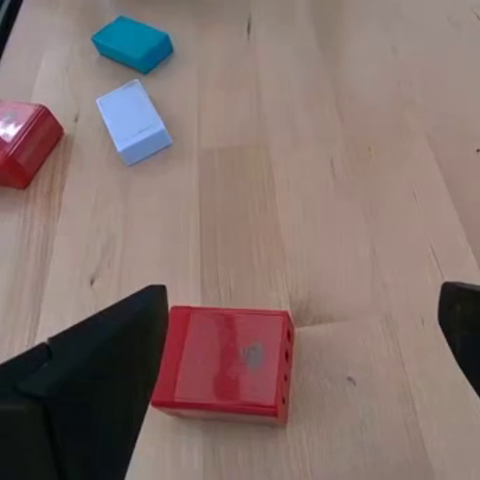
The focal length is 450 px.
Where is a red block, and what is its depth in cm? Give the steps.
Position in the image: (227, 365)
Edge pixels: (219, 418), (228, 307)
Span in pixels = sqrt((228 - 219)^2 + (418 - 307)^2) = 111 px
Real span: about 4.6 cm
Distance from the camera = focal length * real span / span in pixels = 450 * 4.6 / 111 = 18.6 cm
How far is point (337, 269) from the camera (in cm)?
23.5
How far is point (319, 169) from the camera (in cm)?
27.3
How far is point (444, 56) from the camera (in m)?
0.305
